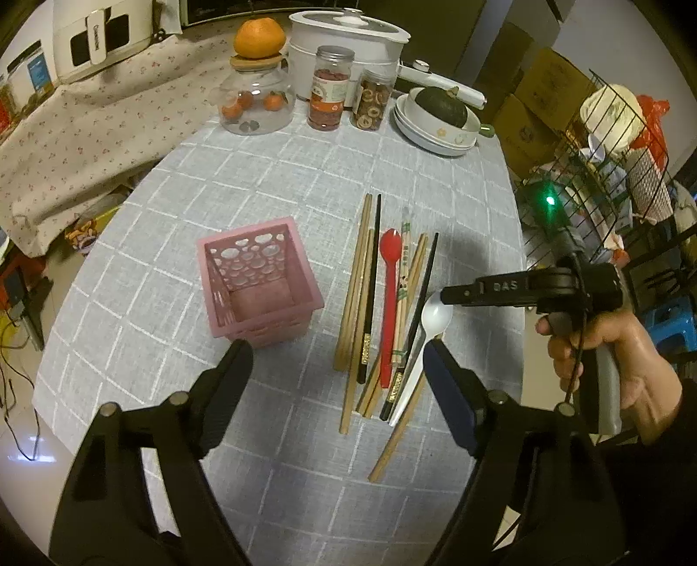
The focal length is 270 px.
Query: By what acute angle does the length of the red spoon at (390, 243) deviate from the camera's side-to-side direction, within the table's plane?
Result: around 88°
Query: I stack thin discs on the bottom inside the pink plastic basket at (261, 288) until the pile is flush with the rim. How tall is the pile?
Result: around 94 mm
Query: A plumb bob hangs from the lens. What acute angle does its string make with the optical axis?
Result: around 27°
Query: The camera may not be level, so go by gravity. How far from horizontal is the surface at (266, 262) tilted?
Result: around 88°
